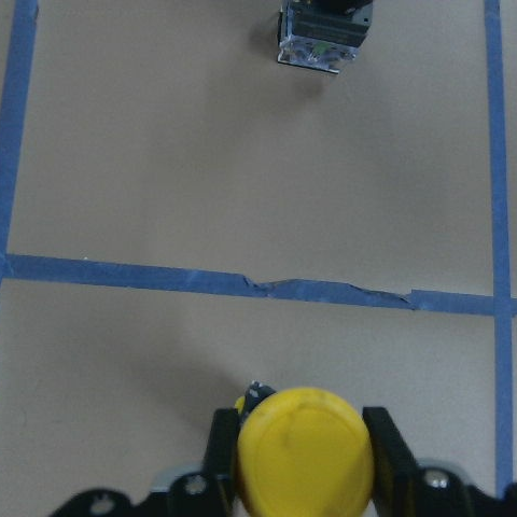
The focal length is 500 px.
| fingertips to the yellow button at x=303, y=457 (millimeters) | 23 |
